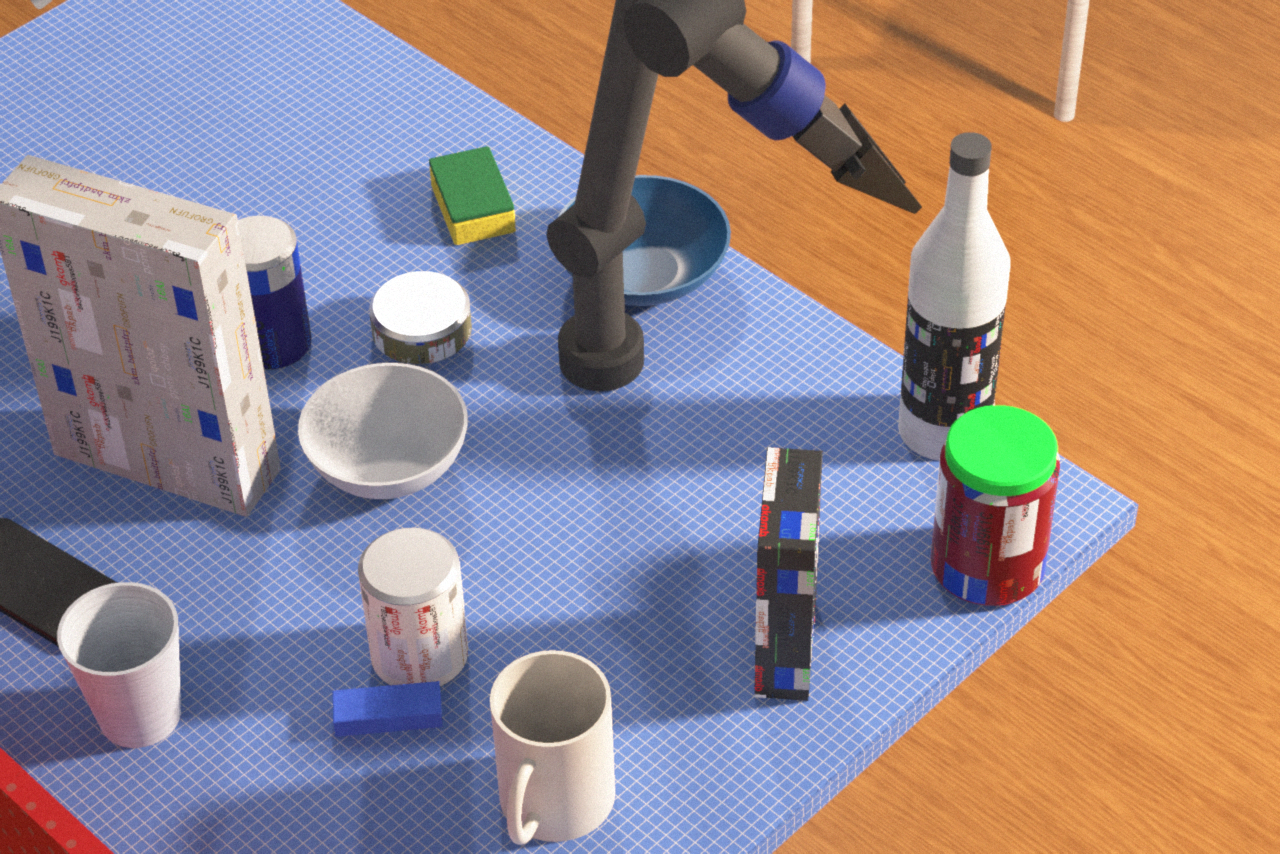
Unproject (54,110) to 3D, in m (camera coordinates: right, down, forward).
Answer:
(-0.547, -0.295, 2.459)

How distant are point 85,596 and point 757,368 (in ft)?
1.987

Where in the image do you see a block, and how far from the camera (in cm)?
(387, 708), 194.6 cm

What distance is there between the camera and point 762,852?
1893mm

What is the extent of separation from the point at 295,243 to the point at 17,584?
0.354 meters

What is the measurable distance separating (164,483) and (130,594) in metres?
0.205

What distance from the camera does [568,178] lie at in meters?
2.379

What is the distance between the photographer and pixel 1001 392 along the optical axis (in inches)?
129.19

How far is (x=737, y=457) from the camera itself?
84.18 inches

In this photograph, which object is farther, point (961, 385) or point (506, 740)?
point (961, 385)

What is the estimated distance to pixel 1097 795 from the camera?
285.9 centimetres

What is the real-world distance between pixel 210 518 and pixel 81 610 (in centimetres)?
20.6

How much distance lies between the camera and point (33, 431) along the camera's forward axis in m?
2.173

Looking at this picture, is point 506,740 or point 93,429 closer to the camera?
point 506,740

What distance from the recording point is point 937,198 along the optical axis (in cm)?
353.3

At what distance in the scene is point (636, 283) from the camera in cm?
227.6

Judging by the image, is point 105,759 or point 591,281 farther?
point 591,281

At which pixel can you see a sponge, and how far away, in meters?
(472, 195), 2.316 meters

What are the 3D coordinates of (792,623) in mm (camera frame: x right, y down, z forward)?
(110, 142, 1901)
